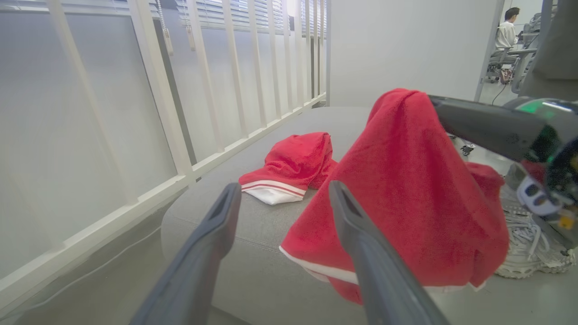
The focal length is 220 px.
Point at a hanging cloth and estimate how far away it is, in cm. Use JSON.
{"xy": [406, 190], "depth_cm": 15.6}
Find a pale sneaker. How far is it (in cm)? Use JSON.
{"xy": [532, 243], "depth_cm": 59.8}
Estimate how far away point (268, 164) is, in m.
0.47
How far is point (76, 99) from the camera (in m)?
0.68
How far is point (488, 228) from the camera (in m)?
0.14
